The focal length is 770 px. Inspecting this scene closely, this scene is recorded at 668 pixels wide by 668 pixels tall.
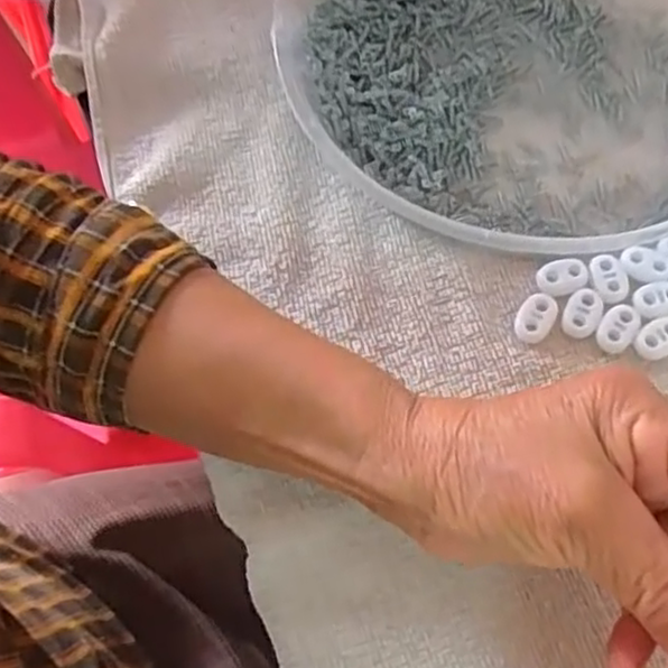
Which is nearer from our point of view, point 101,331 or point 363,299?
point 101,331

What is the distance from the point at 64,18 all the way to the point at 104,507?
0.269 metres

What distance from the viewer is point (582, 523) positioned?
0.663 feet

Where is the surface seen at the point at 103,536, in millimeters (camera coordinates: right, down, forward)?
(-131, 118, 457)

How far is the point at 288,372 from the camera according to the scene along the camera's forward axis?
10.06 inches

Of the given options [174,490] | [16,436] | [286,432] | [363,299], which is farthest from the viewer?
[16,436]

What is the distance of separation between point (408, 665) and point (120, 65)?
0.298 metres

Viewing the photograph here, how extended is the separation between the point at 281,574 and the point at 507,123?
225 mm

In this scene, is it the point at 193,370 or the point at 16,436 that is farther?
the point at 16,436

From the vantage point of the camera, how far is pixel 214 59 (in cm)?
38.2

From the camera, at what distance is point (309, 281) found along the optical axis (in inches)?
13.07

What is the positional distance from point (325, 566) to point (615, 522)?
0.118 meters

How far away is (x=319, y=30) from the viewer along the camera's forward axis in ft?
1.186

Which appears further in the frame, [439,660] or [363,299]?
[363,299]

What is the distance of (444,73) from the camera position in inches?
14.19

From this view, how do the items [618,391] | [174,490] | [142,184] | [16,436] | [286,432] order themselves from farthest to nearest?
[16,436], [174,490], [142,184], [286,432], [618,391]

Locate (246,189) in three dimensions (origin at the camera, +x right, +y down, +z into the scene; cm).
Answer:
(-3.8, -6.4, 35.4)

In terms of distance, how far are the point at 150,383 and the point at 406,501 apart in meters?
0.096

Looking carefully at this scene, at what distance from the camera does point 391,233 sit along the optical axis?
33.8 centimetres

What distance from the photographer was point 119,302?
0.268 m

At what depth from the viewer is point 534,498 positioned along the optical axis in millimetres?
210

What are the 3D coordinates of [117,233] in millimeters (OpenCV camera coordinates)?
(-74, -35, 279)

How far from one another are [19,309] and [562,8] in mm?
285
